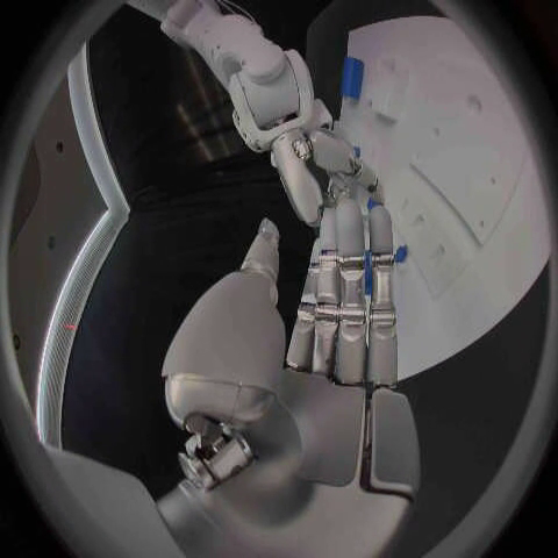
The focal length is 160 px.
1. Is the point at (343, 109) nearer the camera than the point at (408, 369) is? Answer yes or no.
No.
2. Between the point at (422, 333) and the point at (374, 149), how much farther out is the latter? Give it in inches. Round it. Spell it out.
Two inches.
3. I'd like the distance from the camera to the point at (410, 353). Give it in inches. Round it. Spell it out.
Six inches.
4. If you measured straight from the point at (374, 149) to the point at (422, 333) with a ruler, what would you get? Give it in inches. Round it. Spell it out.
Nine inches.
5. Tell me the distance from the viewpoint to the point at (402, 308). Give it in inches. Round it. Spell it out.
Seven inches.
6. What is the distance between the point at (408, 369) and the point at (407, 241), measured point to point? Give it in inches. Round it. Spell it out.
Five inches.
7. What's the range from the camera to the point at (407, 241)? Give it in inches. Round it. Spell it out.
Six inches.
